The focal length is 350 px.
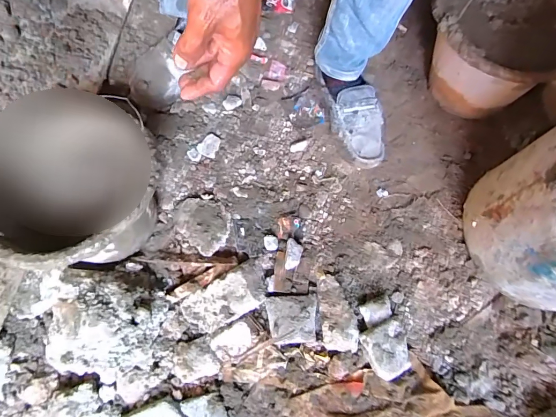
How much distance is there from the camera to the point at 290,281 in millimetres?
593

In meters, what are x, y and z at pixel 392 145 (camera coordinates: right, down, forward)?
(0.223, -0.122, 0.683)

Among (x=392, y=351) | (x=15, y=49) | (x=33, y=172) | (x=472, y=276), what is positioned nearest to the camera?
(x=33, y=172)

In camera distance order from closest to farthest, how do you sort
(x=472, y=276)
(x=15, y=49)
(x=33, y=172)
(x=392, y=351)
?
1. (x=33, y=172)
2. (x=392, y=351)
3. (x=472, y=276)
4. (x=15, y=49)

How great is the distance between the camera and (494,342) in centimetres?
56.4

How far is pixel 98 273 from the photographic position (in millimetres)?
566

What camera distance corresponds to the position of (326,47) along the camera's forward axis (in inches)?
23.63

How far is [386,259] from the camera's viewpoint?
58.8 cm

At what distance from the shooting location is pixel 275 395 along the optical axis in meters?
0.563

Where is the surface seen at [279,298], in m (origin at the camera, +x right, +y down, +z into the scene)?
(0.003, 0.146, 0.572)

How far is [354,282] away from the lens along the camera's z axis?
58.7 cm

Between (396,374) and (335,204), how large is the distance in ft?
0.950

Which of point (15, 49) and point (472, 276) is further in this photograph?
point (15, 49)

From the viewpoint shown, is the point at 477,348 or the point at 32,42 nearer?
the point at 477,348

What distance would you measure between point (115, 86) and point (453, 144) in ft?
2.233

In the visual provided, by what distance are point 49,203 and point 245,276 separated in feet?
0.969

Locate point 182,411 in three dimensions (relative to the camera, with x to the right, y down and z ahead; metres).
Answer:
(-0.150, 0.318, 0.551)

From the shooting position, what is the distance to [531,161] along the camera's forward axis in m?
0.460

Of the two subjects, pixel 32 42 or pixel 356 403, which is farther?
pixel 32 42

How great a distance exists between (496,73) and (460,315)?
38.3 cm

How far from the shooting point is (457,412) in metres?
0.523

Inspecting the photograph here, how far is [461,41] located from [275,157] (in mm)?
356

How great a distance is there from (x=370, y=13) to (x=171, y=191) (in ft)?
1.446
